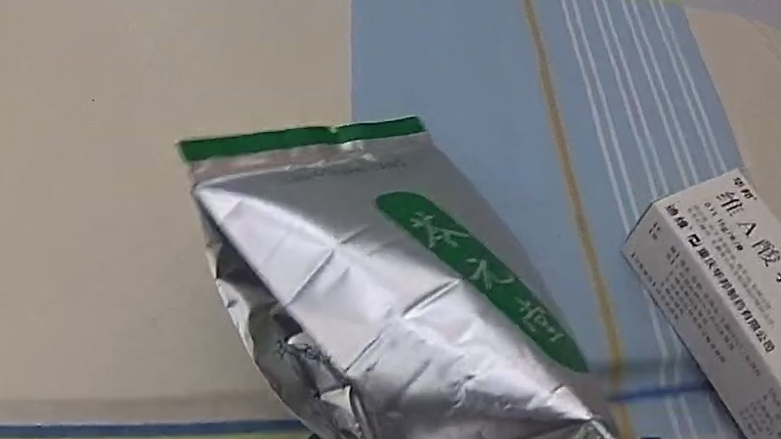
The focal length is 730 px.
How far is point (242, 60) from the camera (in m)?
0.226
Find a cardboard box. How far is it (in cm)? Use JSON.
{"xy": [760, 325], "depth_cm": 19.3}
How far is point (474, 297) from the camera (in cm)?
13.7
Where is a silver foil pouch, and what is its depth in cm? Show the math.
Location: (392, 311)
Edge pixels: (317, 434), (562, 324)
Size in pixels = sqrt((562 - 317)**2 + (434 - 324)**2) = 269 px
Actual size ~ 5.2 cm
Distance = focal length * actual size / size in pixels = 730 * 5.2 / 269 = 14.1 cm
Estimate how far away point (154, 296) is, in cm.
17.9
